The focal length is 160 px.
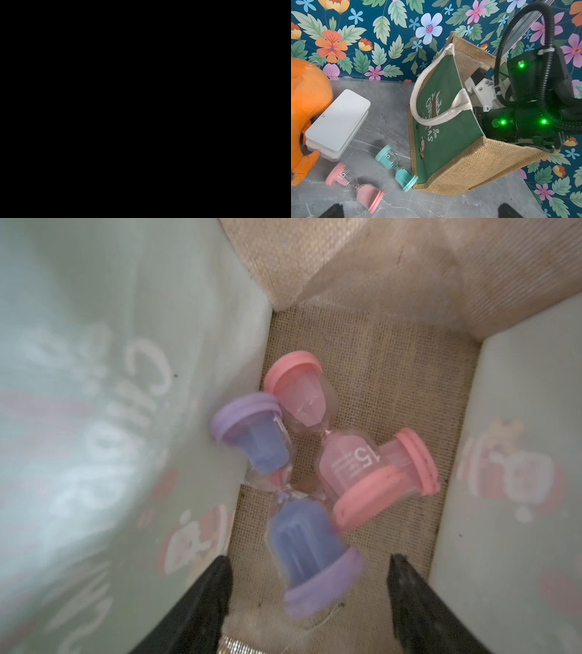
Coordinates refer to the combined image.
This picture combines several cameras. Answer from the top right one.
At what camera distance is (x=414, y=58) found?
0.521 meters

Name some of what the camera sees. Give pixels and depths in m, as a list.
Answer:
- canvas bag (469, 171): 0.289 m
- white box (339, 121): 0.303 m
- pink hourglass (356, 184): 0.299 m

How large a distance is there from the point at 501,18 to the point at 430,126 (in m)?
0.442

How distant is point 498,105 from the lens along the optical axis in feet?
0.945

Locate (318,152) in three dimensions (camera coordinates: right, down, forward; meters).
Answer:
(-0.221, 0.077, 0.274)

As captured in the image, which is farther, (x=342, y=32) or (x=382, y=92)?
(x=382, y=92)

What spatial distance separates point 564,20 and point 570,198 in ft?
1.781

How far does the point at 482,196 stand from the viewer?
0.448 m

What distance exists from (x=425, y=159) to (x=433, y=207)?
0.111 m

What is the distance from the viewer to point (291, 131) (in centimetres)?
25.1

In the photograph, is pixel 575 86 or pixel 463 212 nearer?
pixel 463 212

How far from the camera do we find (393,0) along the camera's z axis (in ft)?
1.220

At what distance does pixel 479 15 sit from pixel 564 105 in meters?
0.405

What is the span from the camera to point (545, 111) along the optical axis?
209 mm

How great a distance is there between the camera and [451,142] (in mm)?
273

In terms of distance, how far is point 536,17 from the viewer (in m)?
0.594

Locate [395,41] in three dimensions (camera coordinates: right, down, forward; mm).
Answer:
(-118, -175, 451)

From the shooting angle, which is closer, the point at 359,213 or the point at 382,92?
the point at 359,213
